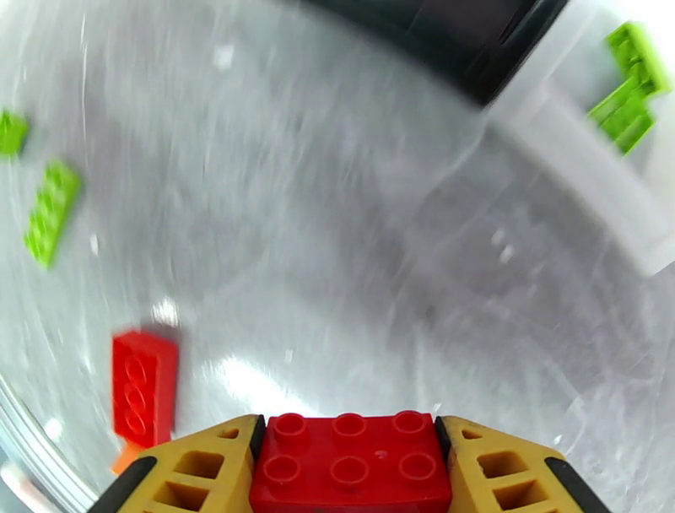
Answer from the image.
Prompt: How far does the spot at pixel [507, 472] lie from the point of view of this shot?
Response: 6.6 centimeters or so.

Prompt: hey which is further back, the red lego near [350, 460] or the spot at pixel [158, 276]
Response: Farther: the spot at pixel [158, 276]

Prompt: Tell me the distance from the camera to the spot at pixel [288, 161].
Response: 16.0 centimeters, roughly.

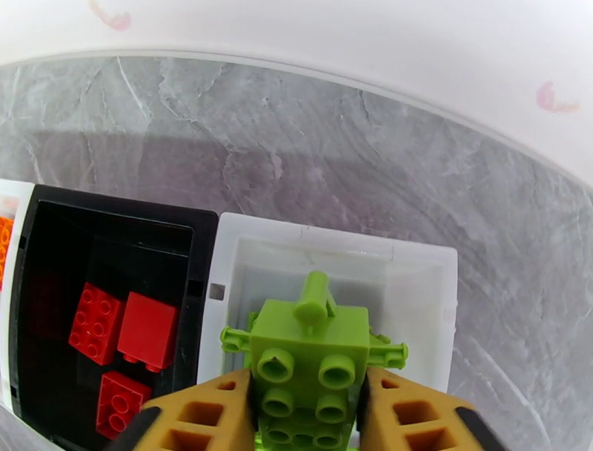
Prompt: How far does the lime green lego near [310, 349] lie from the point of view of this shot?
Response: 7.3 centimeters or so.

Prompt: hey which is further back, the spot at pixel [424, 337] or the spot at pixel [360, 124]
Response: Farther: the spot at pixel [360, 124]

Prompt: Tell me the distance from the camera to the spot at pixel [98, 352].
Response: 15.3 centimeters, roughly.

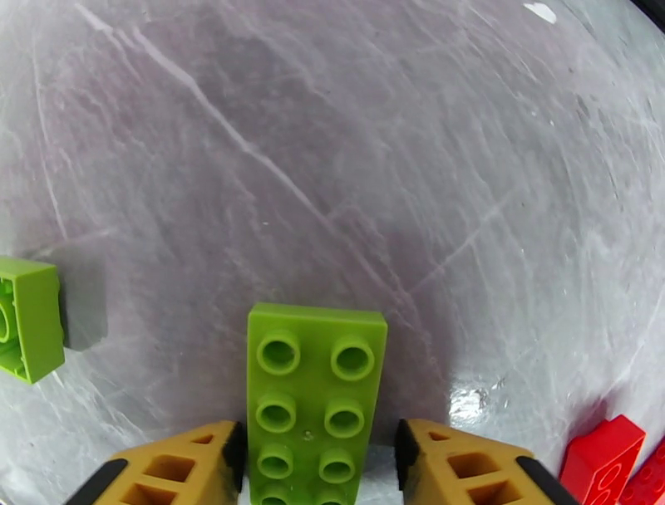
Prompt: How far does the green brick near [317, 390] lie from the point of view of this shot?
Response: 7.5 centimeters or so.

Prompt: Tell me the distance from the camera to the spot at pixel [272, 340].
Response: 7.1 centimeters, roughly.

